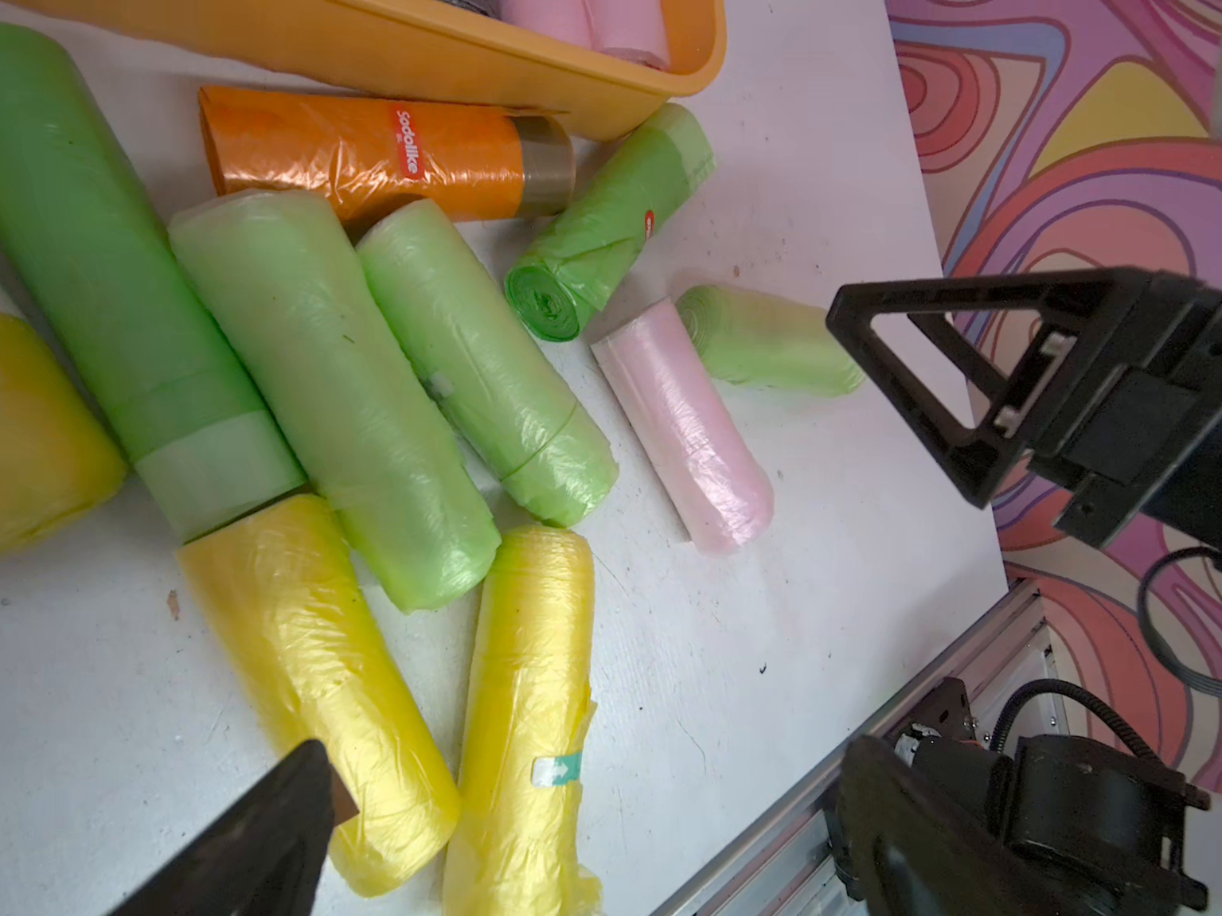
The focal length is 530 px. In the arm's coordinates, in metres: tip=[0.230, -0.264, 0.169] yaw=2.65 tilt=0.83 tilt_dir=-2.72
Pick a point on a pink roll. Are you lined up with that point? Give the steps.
Pink roll: at (714, 479)
Going straight down, the gripper lands at: (397, 665)
Offset right in the picture ≈ 0.155 m
Offset up in the picture ≈ 0.074 m
Picture right, in the arm's axes = (cos(yaw), sin(yaw)) = (cos(2.65), sin(2.65)) = (-0.882, 0.472)
Picture up, in the arm's axes = (-sin(yaw), cos(yaw)) = (-0.472, -0.882)
Move = offset right × picture right + offset up × picture up = 0.155 × (-0.882, 0.472) + 0.074 × (-0.472, -0.882) = (-0.172, 0.008) m
Target = tip + move = (0.230, -0.264) + (-0.172, 0.008) = (0.058, -0.256) m
Length of the move = √((-0.172)² + 0.008²) = 0.172 m
Lined up (within 0.02 m)? 0.172 ≥ 0.02, so no
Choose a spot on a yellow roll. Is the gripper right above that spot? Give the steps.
Yellow roll: at (268, 571)
Going straight down, the gripper lands at: (397, 665)
Offset right in the picture ≈ -0.044 m
Offset up in the picture ≈ 0.032 m
Picture right, in the arm's axes = (cos(yaw), sin(yaw)) = (cos(2.65), sin(2.65)) = (-0.882, 0.472)
Picture up, in the arm's axes = (-sin(yaw), cos(yaw)) = (-0.472, -0.882)
Move = offset right × picture right + offset up × picture up = -0.044 × (-0.882, 0.472) + 0.032 × (-0.472, -0.882) = (0.024, -0.049) m
Target = tip + move = (0.230, -0.264) + (0.024, -0.049) = (0.254, -0.313) m
Length of the move = √(0.024² + (-0.049)²) = 0.055 m
Lined up (within 0.02 m)? 0.055 ≥ 0.02, so no
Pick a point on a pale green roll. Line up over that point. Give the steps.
Pale green roll: at (263, 247)
Going straight down, the gripper lands at: (397, 665)
Offset right in the picture ≈ -0.054 m
Offset up in the picture ≈ 0.128 m
Picture right, in the arm's axes = (cos(yaw), sin(yaw)) = (cos(2.65), sin(2.65)) = (-0.882, 0.472)
Picture up, in the arm's axes = (-sin(yaw), cos(yaw)) = (-0.472, -0.882)
Move = offset right × picture right + offset up × picture up = -0.054 × (-0.882, 0.472) + 0.128 × (-0.472, -0.882) = (-0.013, -0.138) m
Target = tip + move = (0.230, -0.264) + (-0.013, -0.138) = (0.217, -0.402) m
Length of the move = √((-0.013)² + (-0.138)²) = 0.139 m
Lined up before moving (within 0.02 m)? 0.139 ≥ 0.02, so no
